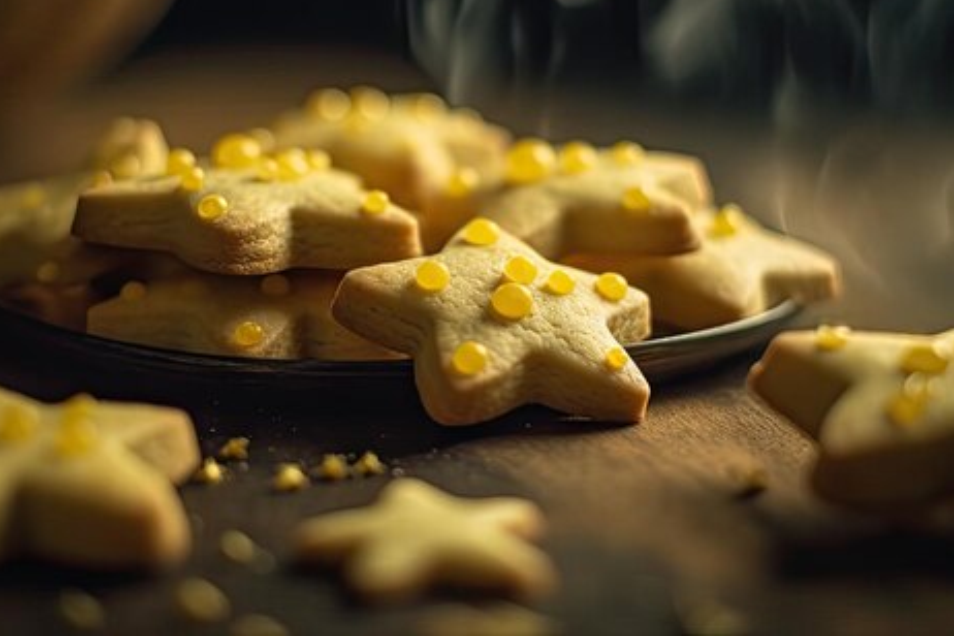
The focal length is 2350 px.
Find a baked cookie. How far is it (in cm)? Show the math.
Location: (250, 215)
Edge pixels: (77, 211), (416, 224)
Apparent size = √((416 - 77)² + (224 - 211)²) = 339 px
Physical size ≈ 6.3 cm
Depth = focal length × physical size / apparent size = 2350 × 6.3 / 339 = 43.7 cm
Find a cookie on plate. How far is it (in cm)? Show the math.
Location: (504, 327)
Edge pixels: (339, 290), (645, 380)
Apparent size = √((645 - 339)² + (380 - 290)²) = 319 px
Physical size ≈ 5.6 cm
Depth = focal length × physical size / apparent size = 2350 × 5.6 / 319 = 41.3 cm
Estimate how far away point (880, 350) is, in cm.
39.7
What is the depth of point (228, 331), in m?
0.426
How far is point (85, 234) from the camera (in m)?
0.443
